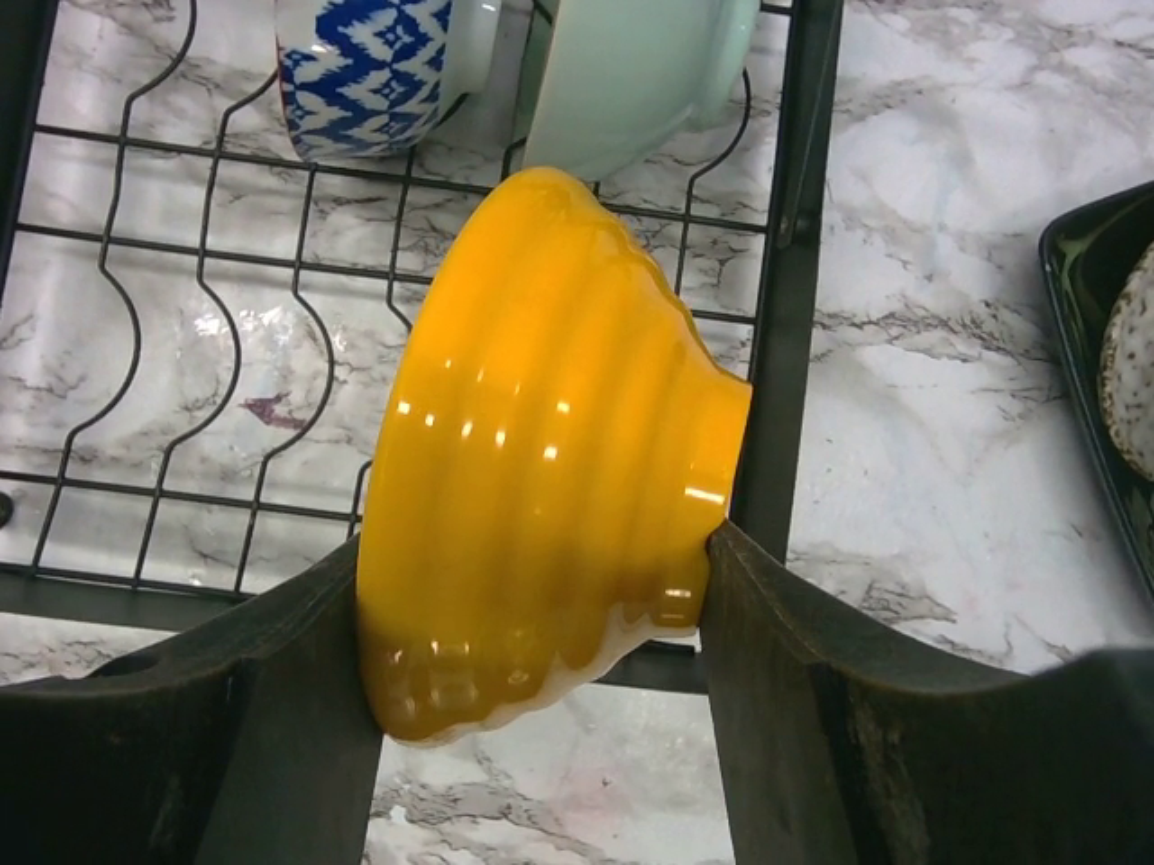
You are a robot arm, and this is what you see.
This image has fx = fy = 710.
* **the yellow bowl at x=559, y=446 actual length:** 9 centimetres
* **the yellow bowl at x=559, y=446 camera depth:** 11 centimetres
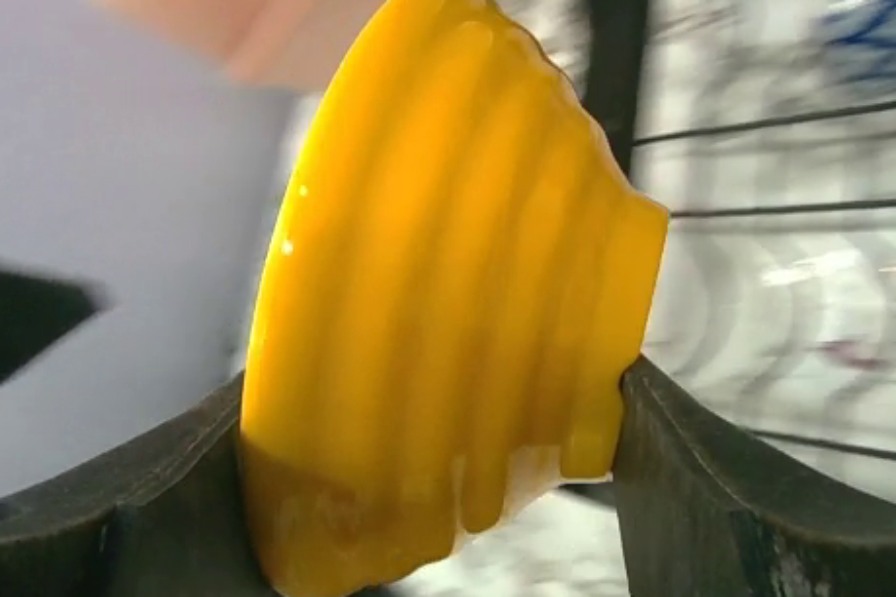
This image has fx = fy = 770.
* **the yellow ribbed bowl actual length:** 9 centimetres
* **the yellow ribbed bowl camera depth:** 11 centimetres
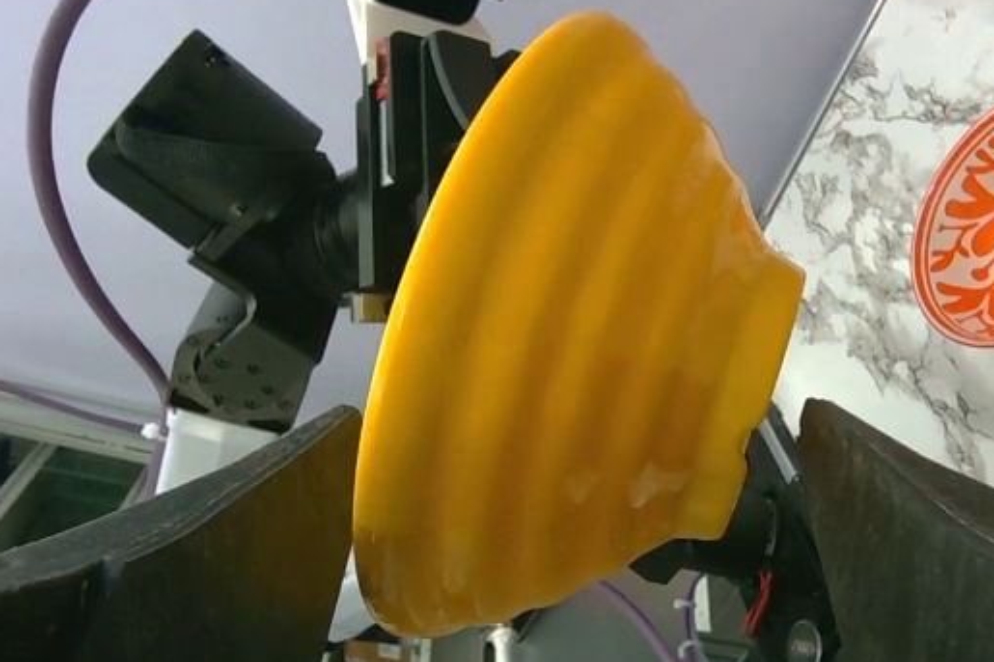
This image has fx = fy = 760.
* **the yellow ribbed bowl camera depth:** 11 centimetres
